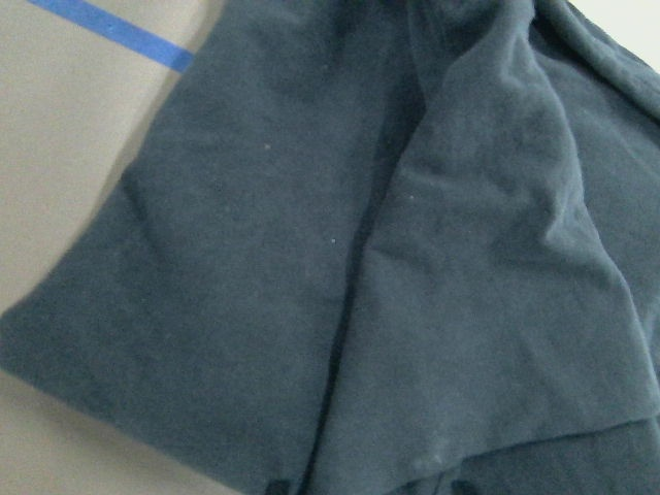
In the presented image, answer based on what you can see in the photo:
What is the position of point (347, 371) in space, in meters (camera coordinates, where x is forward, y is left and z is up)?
(0.162, -0.005, -0.043)

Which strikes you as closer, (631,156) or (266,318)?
(266,318)

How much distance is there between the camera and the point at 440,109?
0.524 feet

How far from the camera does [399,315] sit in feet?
0.549

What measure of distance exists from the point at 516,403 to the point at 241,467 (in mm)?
99

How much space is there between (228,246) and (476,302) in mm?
92

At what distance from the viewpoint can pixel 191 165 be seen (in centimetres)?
15.9

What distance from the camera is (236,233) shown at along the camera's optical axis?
0.525 feet

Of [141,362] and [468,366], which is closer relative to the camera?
[141,362]

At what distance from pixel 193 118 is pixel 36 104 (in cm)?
5.4

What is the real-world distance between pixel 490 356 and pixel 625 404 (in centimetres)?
5.3

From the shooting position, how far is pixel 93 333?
14.6cm

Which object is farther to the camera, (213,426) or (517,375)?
(517,375)

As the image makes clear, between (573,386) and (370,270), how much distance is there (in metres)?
0.087

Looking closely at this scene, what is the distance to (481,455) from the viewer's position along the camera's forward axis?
17.2 cm

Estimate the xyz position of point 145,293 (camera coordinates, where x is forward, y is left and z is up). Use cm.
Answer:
(15.2, 5.9, -1.5)

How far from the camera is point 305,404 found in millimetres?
158

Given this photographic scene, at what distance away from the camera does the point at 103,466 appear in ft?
0.494

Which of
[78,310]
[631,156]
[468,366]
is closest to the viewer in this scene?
[78,310]

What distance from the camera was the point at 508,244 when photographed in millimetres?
175

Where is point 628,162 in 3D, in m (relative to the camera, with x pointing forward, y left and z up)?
(0.237, -0.148, 0.042)

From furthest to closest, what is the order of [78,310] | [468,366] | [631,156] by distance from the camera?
1. [631,156]
2. [468,366]
3. [78,310]

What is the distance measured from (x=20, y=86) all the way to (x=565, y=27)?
0.757ft
